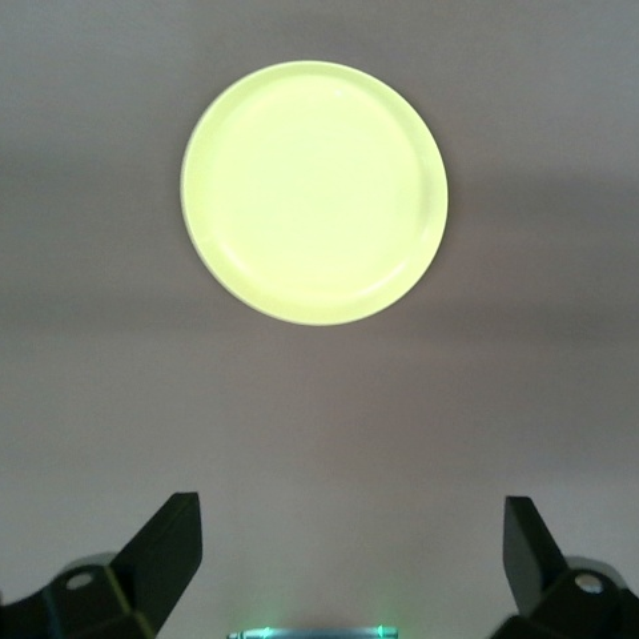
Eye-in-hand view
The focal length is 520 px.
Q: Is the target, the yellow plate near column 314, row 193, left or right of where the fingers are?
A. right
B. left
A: B
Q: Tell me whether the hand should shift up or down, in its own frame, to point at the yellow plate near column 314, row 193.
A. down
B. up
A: B
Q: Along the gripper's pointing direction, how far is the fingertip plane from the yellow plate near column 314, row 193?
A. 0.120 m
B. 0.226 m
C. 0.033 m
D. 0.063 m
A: B
